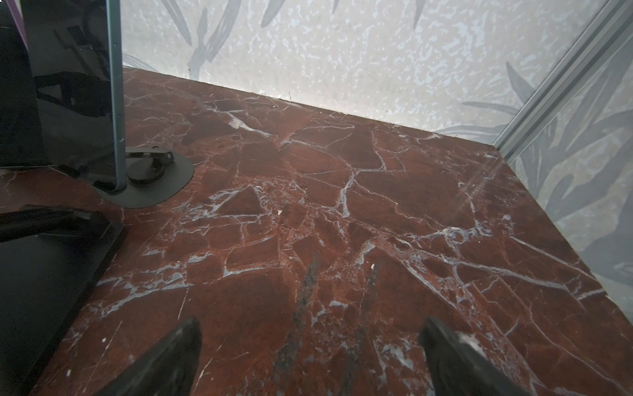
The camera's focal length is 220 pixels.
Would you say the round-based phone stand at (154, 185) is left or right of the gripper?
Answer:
Relative to the end effector, the round-based phone stand at (154, 185) falls on the left.
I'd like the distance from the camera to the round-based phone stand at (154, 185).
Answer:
The range from the camera to the round-based phone stand at (154, 185) is 227 mm.
